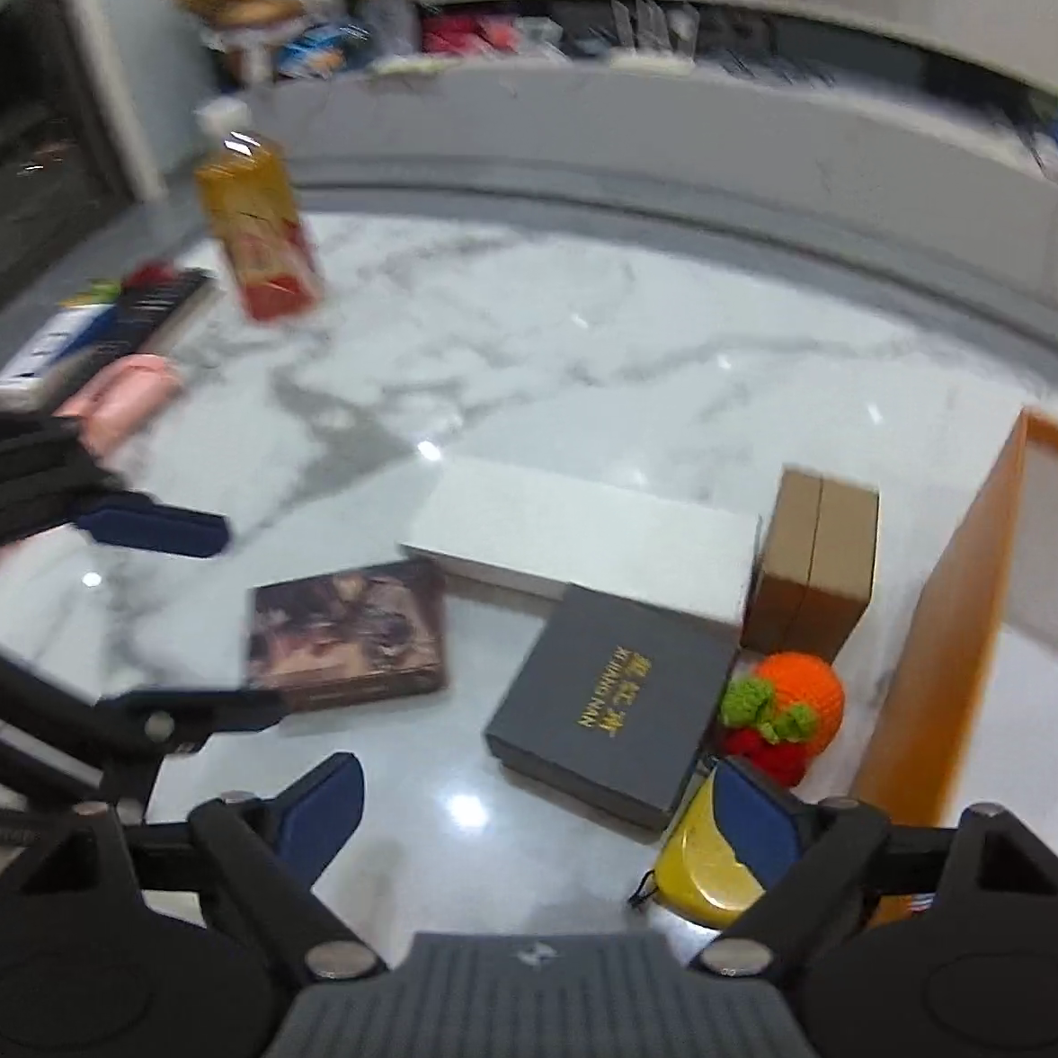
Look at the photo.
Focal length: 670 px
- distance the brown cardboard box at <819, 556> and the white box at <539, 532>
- 11.4 cm.
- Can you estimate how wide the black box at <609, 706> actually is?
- 6.9 cm.
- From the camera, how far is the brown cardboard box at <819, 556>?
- 23.0 cm.
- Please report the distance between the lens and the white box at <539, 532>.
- 27.8 cm.
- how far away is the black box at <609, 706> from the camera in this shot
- 23.2 cm.
